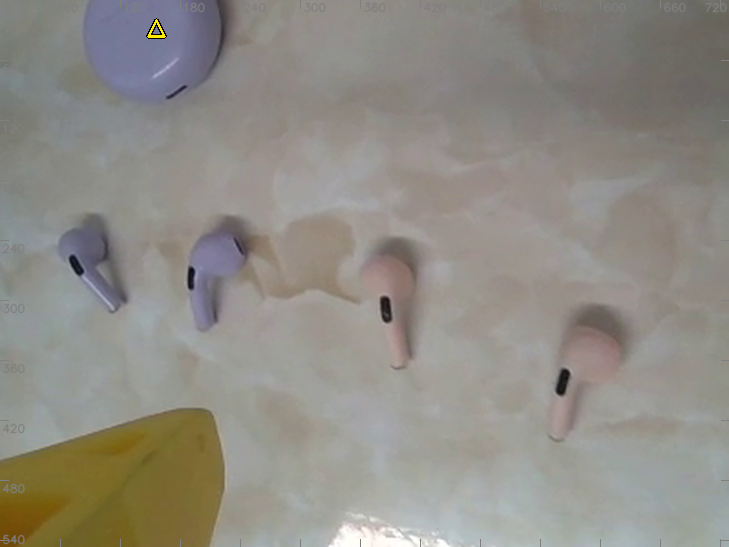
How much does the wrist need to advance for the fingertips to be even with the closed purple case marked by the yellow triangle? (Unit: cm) About 15.9 cm.
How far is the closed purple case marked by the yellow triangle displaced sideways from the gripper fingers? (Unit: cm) Left: 10.2 cm.
